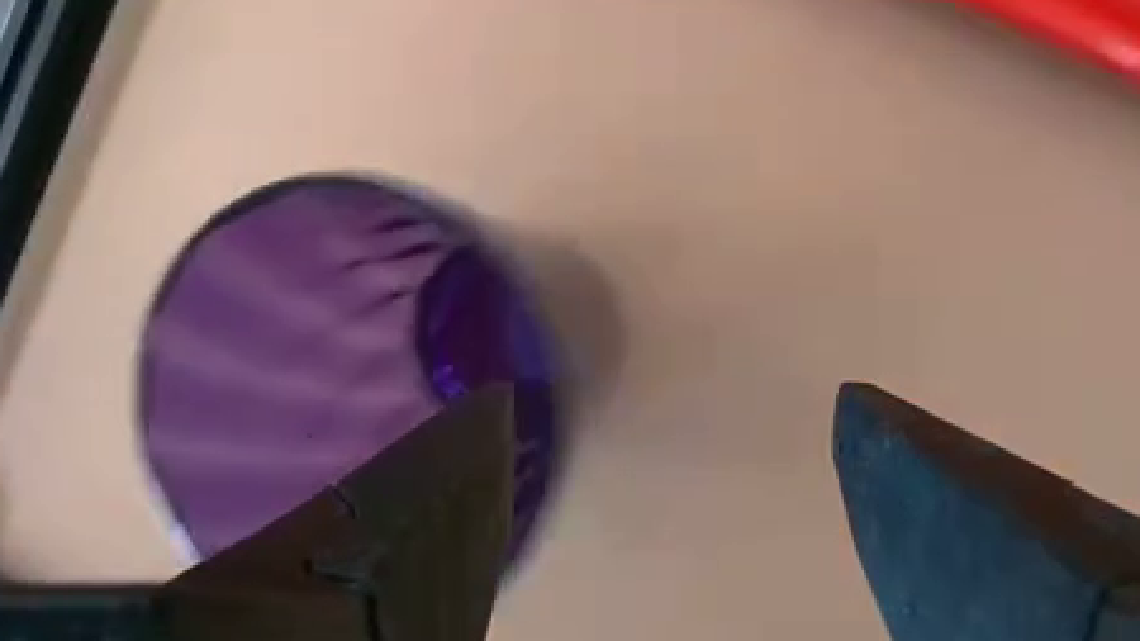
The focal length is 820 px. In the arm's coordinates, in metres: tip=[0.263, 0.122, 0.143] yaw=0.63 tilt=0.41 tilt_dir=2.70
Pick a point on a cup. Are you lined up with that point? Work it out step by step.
Cup: at (330, 373)
Going straight down, the gripper lands at: (734, 343)
Error right in the picture ≈ -0.081 m
Error up in the picture ≈ 0.000 m
Picture right, in the arm's axes = (cos(yaw), sin(yaw)) = (cos(0.63), sin(0.63)) = (0.808, 0.589)
Picture up, in the arm's axes = (-sin(yaw), cos(yaw)) = (-0.589, 0.808)
Move = error right · picture right + error up · picture up = -0.081 · (0.808, 0.589) + 0.000 · (-0.589, 0.808) = (-0.065, -0.048) m
New position = tip + move = (0.263, 0.122) + (-0.065, -0.048) = (0.198, 0.074) m
Length of the move = √((-0.065)² + (-0.048)²) = 0.081 m
Lined up (within 0.02 m)? 0.081 ≥ 0.02, so no
